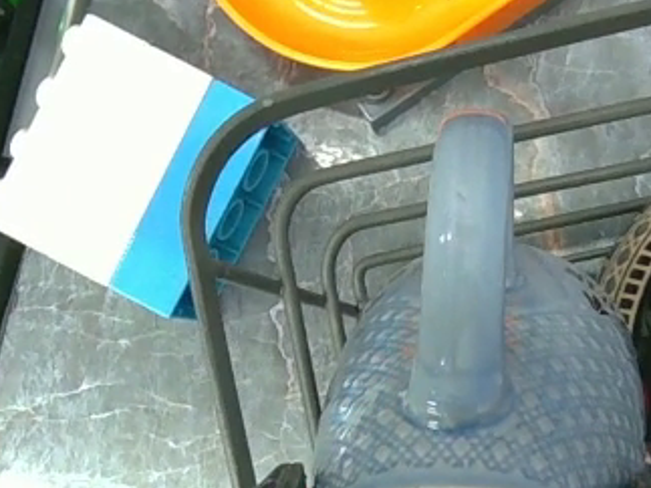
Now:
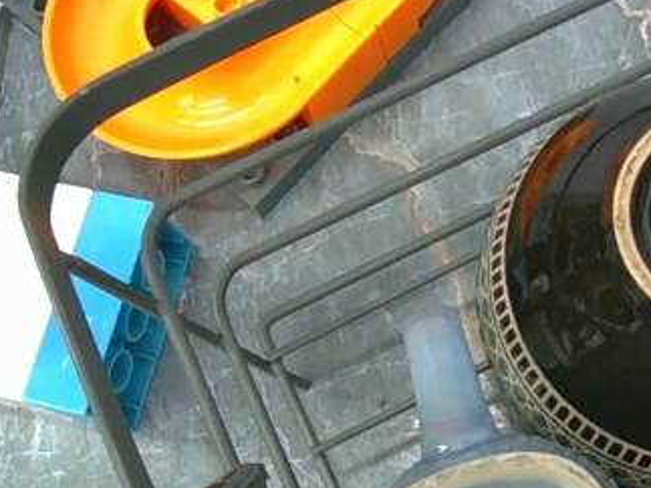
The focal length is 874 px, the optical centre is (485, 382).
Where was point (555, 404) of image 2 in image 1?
hidden
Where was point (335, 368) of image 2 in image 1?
hidden
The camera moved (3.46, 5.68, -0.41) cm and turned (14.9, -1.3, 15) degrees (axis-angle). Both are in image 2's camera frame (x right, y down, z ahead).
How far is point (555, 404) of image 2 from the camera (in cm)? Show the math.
Same point in image 1: hidden, so can't triangulate
Depth: about 20.5 cm
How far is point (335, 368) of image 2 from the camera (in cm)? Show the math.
Same point in image 1: hidden, so can't triangulate
Depth: about 26.7 cm
